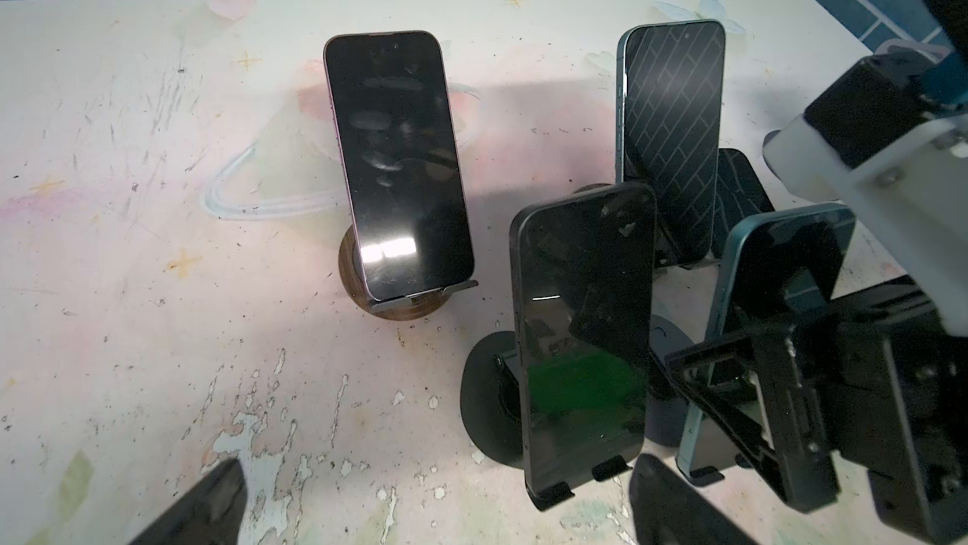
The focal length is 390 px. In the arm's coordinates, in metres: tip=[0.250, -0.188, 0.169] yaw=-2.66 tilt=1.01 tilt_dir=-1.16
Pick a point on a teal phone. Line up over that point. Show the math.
Teal phone: pixel (783, 252)
Going straight down, the gripper lands at: (399, 489)
Error right in the picture ≈ 0.168 m
Error up in the picture ≈ 0.085 m
Picture right, in the arm's axes = (cos(yaw), sin(yaw)) = (cos(-2.66), sin(-2.66)) = (-0.886, -0.463)
Picture up, in the arm's axes = (-sin(yaw), cos(yaw)) = (0.463, -0.886)
Move = error right × picture right + error up × picture up = 0.168 × (-0.886, -0.463) + 0.085 × (0.463, -0.886) = (-0.109, -0.153) m
New position = tip + move = (0.250, -0.188) + (-0.109, -0.153) = (0.141, -0.341) m
Distance to move = √((-0.109)² + (-0.153)²) = 0.188 m
Already lined up (within 0.02 m)? 0.188 ≥ 0.02, so no
